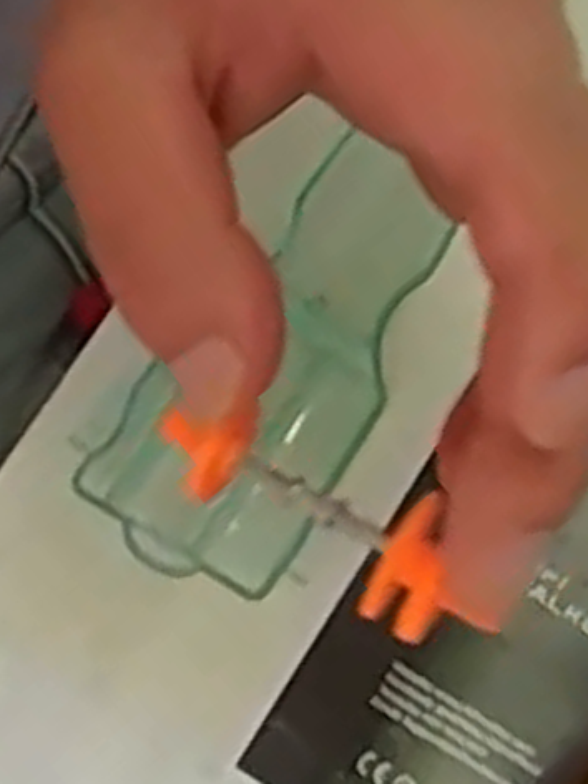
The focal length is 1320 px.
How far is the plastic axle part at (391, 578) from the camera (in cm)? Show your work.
Edge pixels: (163, 414), (444, 611)
Physical size ≈ 5.3 cm
Apparent size = sqrt((444 - 163)^2 + (611 - 414)^2) = 343 px
Distance = focal length * physical size / apparent size = 1320 * 5.3 / 343 = 20.4 cm
